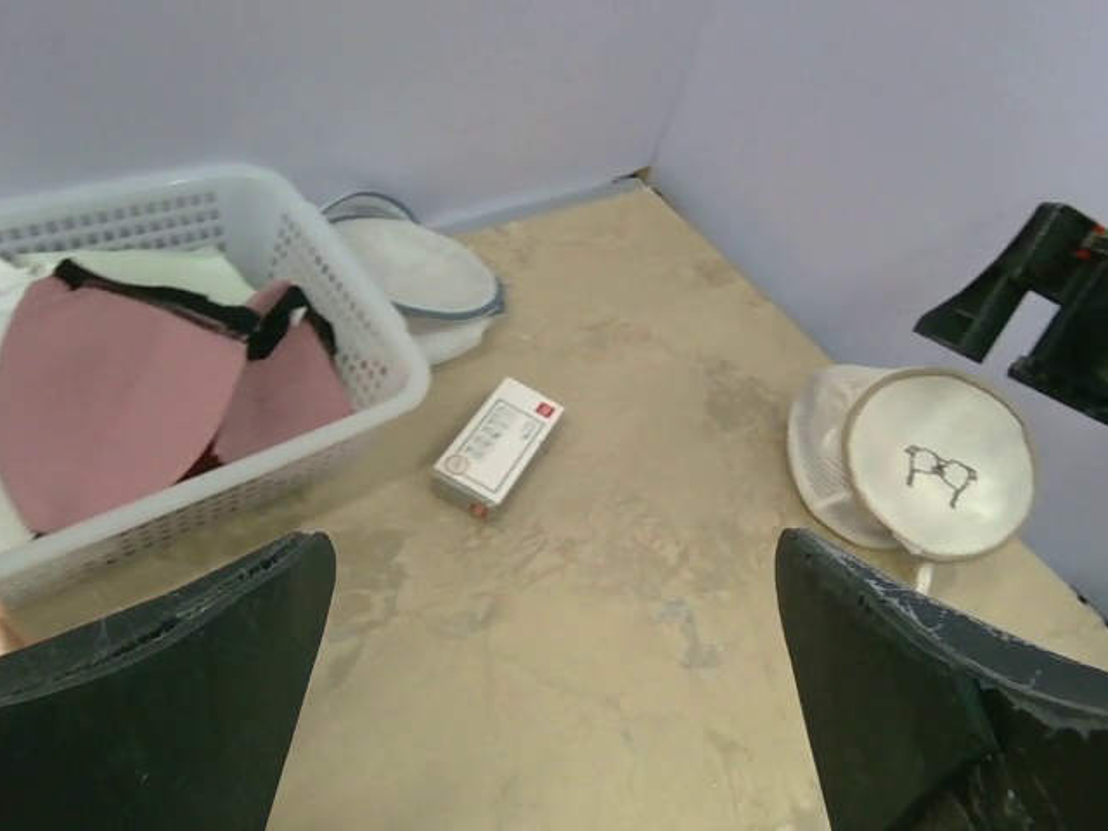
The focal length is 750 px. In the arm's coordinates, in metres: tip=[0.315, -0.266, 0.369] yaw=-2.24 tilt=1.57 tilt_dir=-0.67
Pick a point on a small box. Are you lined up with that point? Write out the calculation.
Small box: pixel (499, 442)
Spot straight below the gripper: below the picture
Gap right in the picture ≈ 0.022 m
Gap up in the picture ≈ 0.279 m
Picture right, in the arm's axes = (cos(yaw), sin(yaw)) = (cos(-2.24), sin(-2.24)) = (-0.620, -0.784)
Picture up, in the arm's axes = (-sin(yaw), cos(yaw)) = (0.784, -0.620)
Move = gap right × picture right + gap up × picture up = 0.022 × (-0.620, -0.784) + 0.279 × (0.784, -0.620) = (0.205, -0.190) m
New position = tip + move = (0.315, -0.266) + (0.205, -0.190) = (0.520, -0.456) m
Length of the move = √(0.205² + (-0.190)²) = 0.280 m
Lined up (within 0.02 m)? 0.280 ≥ 0.02, so no
